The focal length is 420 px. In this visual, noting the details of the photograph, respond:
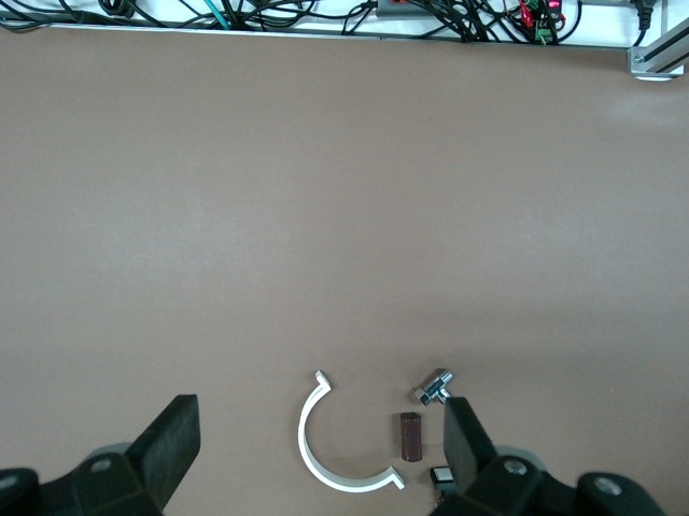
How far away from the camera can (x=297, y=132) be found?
23.74 inches

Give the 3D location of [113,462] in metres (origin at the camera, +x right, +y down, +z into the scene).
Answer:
(-0.061, 0.052, 0.108)

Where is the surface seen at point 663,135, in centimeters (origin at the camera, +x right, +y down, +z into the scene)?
(47.8, -19.2, 62.6)

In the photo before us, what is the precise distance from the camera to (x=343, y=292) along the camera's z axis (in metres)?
0.602

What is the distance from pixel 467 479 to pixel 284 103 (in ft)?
1.902

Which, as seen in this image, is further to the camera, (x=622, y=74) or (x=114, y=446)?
(x=622, y=74)

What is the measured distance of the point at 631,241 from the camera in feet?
2.039

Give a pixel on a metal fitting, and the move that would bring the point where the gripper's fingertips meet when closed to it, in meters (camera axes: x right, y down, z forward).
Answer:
(434, 385), offset (0.132, 0.111, 0.424)

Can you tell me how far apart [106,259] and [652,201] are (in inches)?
31.87

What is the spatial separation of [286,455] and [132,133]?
51.1 cm

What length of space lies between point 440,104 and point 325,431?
1.657 feet

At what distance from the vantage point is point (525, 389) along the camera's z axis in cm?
61.1

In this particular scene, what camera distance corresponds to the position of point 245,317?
596 mm

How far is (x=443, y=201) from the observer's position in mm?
610

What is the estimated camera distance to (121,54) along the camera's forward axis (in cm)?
59.4

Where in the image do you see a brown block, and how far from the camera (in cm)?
[411, 436], 57.9 cm

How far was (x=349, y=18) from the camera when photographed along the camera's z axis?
608mm
